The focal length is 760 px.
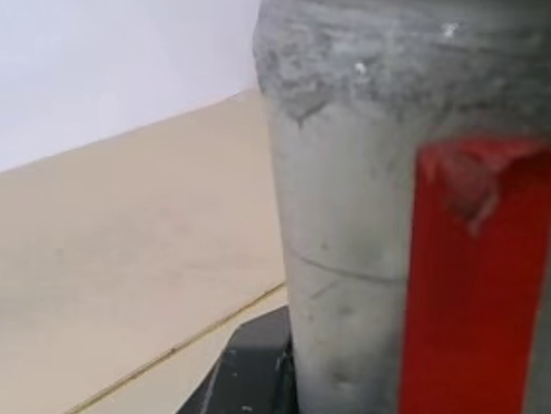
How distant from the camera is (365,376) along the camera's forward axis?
61 mm

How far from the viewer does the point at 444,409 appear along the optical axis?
0.057 meters

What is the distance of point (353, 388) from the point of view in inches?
2.46

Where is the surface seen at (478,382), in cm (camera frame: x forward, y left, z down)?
(5.5, -1.5, 1.3)

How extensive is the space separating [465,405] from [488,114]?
0.022 m

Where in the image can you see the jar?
(505, 299)

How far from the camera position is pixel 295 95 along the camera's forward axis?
0.061 meters

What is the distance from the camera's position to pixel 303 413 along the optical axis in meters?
0.071

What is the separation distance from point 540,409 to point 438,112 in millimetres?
24

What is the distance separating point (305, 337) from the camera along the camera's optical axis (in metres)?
0.067

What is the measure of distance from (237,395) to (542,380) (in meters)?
0.029

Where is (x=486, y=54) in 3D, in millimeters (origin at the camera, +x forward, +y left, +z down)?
(53, -15, -11)

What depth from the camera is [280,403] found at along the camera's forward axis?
7.0 centimetres

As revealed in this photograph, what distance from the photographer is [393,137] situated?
0.056 meters
